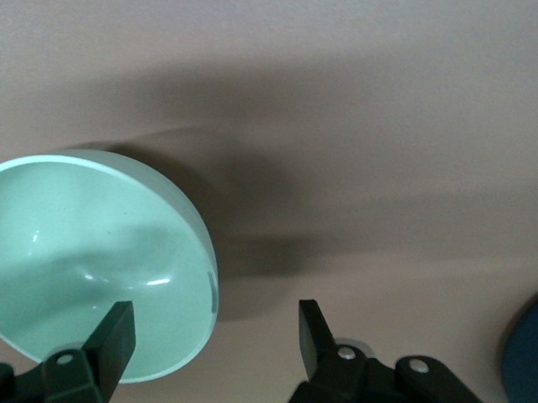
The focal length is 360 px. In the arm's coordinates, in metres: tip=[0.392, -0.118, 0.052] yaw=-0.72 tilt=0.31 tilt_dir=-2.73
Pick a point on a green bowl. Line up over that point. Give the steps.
Green bowl: pixel (61, 235)
Going straight down, the gripper lands at: (220, 299)
Gap right in the image ≈ -0.105 m
Gap up in the image ≈ 0.003 m
Image right, in the arm's axes = (cos(yaw), sin(yaw)) = (cos(-0.72), sin(-0.72)) = (0.752, -0.659)
Image up, in the arm's axes = (-sin(yaw), cos(yaw)) = (0.659, 0.752)
Move = gap right · image right + gap up · image up = -0.105 · (0.752, -0.659) + 0.003 · (0.659, 0.752) = (-0.077, 0.071) m
New position = tip + move = (0.392, -0.118) + (-0.077, 0.071) = (0.315, -0.047) m
Length of the move = √((-0.077)² + 0.071²) = 0.105 m
Already lined up (within 0.02 m)? 0.105 ≥ 0.02, so no
